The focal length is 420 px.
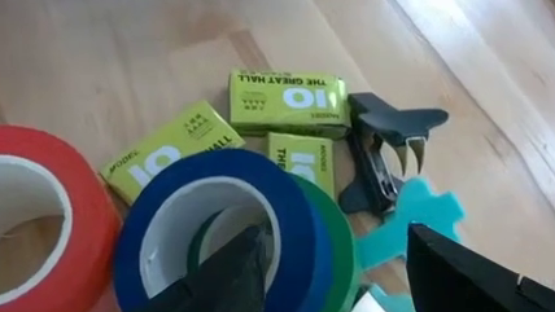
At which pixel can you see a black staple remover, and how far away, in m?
[392,140], 0.157 m

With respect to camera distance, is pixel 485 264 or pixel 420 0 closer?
pixel 485 264

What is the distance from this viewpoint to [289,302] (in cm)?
10.7

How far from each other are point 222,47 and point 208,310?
172 mm

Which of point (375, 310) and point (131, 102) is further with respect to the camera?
point (131, 102)

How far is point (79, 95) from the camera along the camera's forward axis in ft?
0.633

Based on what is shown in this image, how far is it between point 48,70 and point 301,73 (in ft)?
0.381

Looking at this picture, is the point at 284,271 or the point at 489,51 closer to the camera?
the point at 284,271

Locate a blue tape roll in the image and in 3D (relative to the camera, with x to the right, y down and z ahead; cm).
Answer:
(289, 233), at (0.3, 2.1, 11.3)

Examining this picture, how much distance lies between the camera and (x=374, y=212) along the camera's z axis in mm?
189

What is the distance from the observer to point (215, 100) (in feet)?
0.664

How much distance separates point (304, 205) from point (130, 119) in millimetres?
109

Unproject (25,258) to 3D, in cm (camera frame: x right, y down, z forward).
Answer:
(-9.3, 3.8, 16.0)

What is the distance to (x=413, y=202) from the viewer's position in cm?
15.9

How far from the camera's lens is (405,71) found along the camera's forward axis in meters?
0.229

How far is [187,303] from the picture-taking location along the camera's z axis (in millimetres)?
66

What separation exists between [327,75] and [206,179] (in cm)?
11.6

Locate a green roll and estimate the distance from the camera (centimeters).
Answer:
[336, 256], 13.0 centimeters

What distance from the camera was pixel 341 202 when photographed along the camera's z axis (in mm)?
188

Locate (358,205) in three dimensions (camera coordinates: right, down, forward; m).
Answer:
(0.037, 0.022, 0.188)
